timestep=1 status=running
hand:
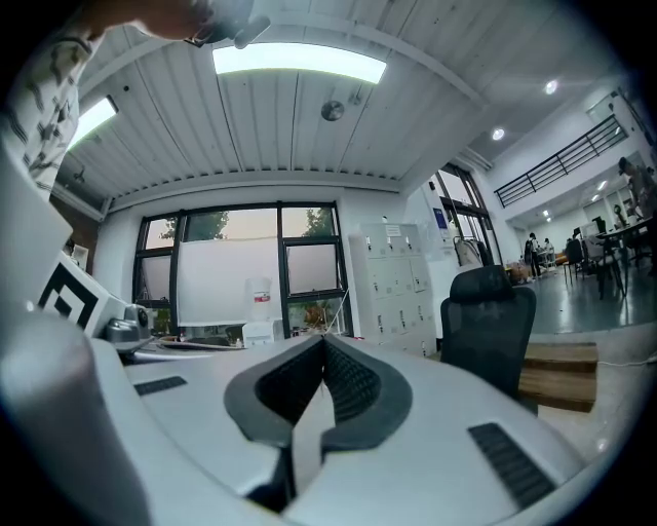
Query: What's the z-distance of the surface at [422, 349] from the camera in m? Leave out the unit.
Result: 1.56
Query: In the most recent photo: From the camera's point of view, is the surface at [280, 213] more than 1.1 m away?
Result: yes
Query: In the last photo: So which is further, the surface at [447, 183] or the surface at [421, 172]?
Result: surface at [447, 183]
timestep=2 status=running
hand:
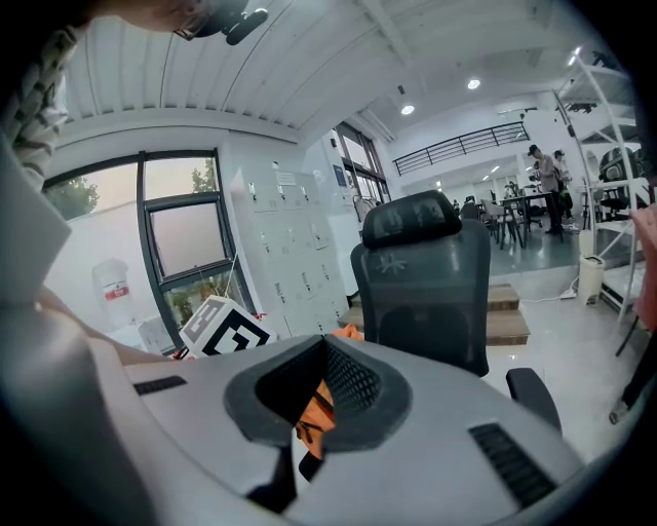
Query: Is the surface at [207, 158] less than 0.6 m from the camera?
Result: no
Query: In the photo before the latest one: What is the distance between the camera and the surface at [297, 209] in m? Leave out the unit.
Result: 2.47
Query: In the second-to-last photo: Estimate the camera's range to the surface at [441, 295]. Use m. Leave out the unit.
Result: 1.75
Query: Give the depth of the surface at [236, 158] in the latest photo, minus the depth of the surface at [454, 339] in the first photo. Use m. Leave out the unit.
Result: 0.85
